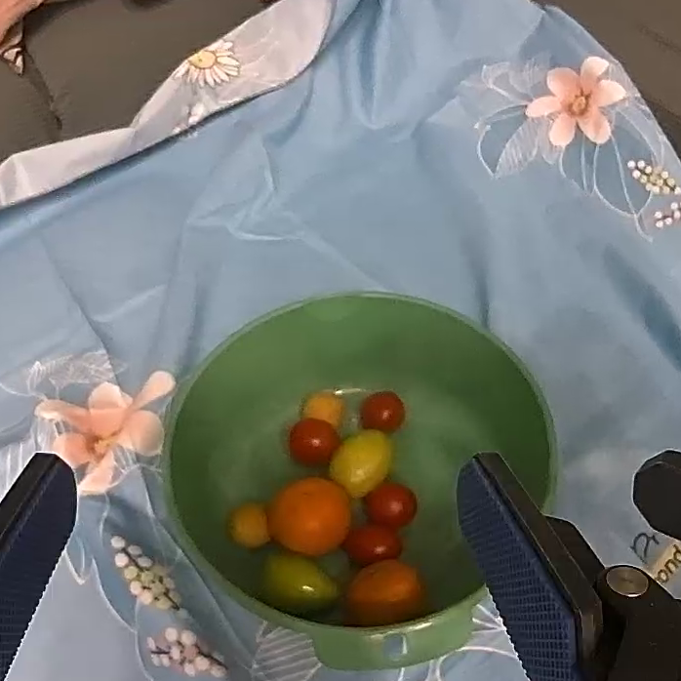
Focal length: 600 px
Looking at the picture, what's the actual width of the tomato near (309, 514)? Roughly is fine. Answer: 2 inches
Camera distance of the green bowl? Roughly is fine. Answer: 14 inches
